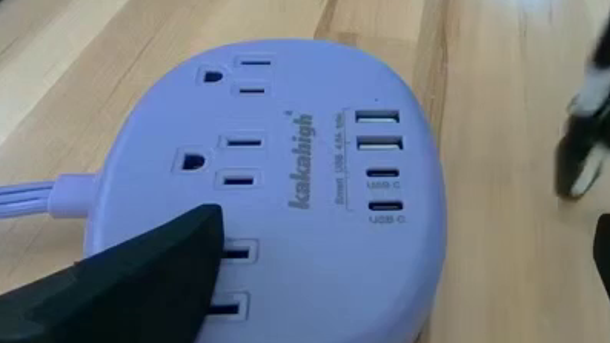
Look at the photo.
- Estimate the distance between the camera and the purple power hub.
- 13.2 cm
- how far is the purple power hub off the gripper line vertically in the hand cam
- up by 1.4 cm
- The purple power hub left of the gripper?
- yes
